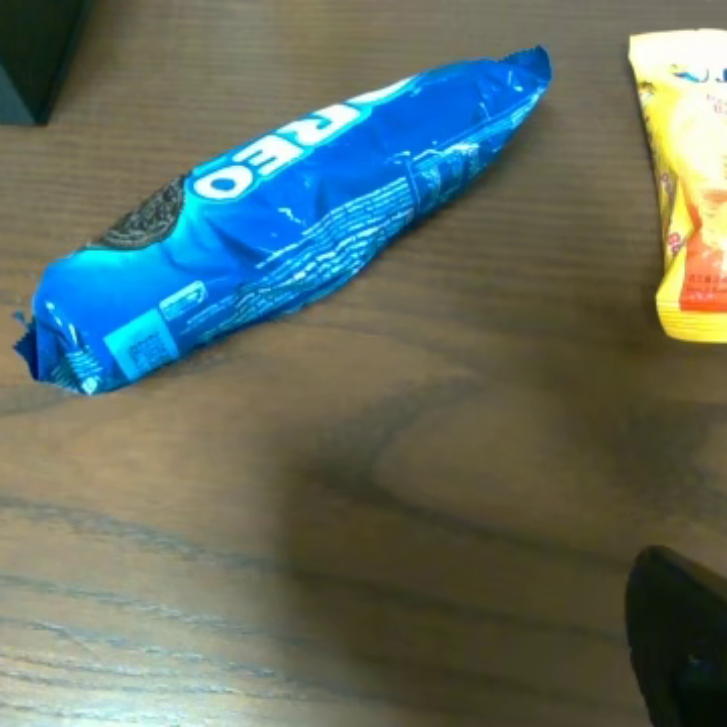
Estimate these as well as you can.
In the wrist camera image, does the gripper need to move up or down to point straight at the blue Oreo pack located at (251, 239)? Up, in the image.
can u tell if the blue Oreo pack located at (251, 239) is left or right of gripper Left for the blue Oreo pack located at (251, 239).
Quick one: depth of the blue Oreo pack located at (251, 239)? It's 19.2 centimeters away.
